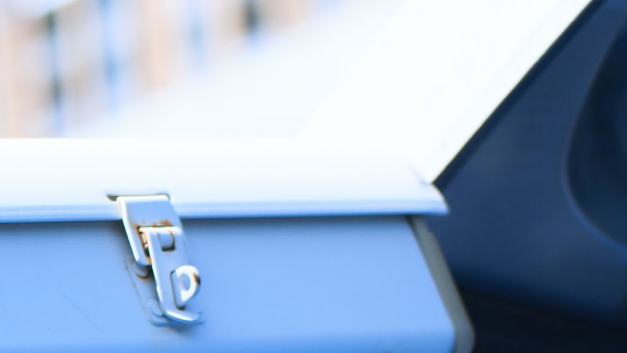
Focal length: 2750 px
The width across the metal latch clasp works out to 0.021 m.
